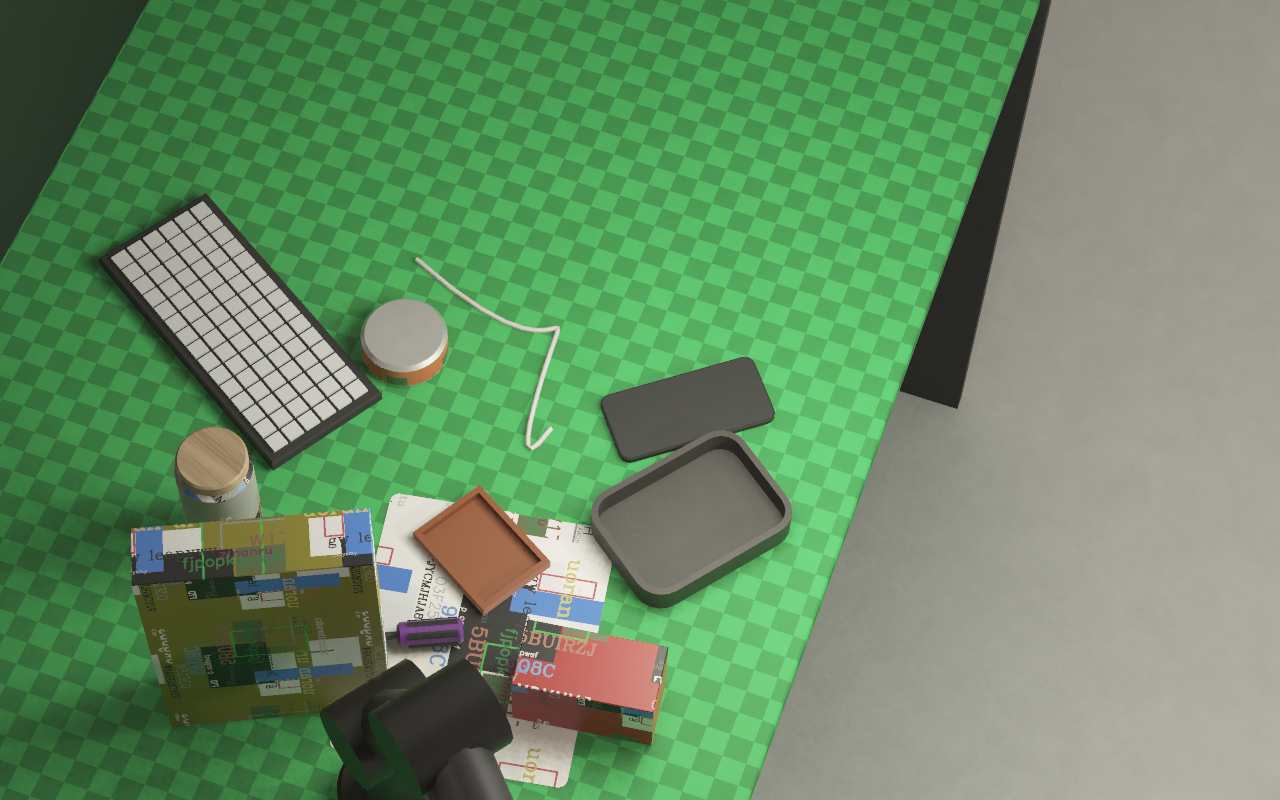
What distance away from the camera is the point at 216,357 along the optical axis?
2.856 metres

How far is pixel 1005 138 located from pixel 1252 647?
2.606 ft

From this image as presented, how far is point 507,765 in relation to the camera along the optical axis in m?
2.657

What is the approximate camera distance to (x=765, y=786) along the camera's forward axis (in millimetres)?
3602

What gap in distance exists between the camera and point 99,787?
2639mm

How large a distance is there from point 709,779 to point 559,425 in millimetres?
397

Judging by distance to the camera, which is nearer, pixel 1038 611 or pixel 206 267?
pixel 206 267

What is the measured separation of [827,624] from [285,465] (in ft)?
3.604

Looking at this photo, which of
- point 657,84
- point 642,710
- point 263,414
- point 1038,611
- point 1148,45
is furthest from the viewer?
point 1148,45

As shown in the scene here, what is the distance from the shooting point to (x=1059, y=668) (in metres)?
3.693

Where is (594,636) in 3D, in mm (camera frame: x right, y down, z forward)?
(-41, 214, 2645)

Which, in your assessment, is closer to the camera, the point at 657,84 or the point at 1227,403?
the point at 657,84

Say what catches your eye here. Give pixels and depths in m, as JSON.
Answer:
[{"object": "tray", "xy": [481, 549], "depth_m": 2.766}]

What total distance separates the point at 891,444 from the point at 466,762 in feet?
5.440

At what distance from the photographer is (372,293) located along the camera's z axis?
2914 millimetres

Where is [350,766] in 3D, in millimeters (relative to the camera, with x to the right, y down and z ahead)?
(-248, 314, 2498)

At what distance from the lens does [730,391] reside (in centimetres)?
285.5

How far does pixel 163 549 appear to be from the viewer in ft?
8.011
